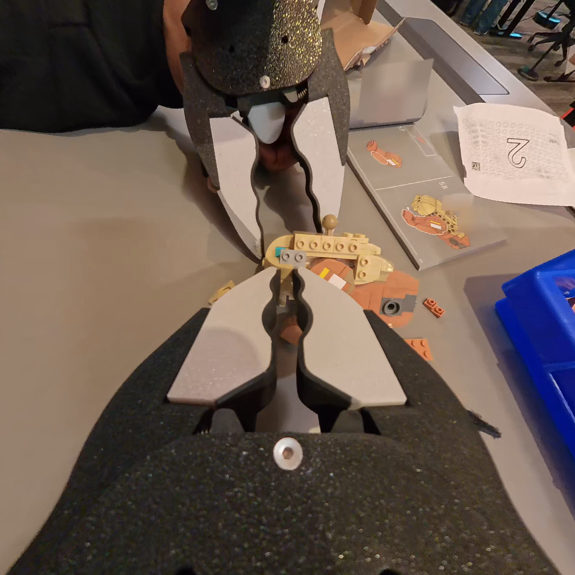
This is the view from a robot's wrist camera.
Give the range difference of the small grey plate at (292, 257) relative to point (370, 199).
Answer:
roughly -10.3 cm
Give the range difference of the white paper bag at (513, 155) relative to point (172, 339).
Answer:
roughly 23.3 cm
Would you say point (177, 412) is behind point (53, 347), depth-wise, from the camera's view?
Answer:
no
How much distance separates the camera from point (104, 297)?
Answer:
roughly 16.3 cm
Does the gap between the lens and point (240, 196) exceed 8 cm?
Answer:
yes
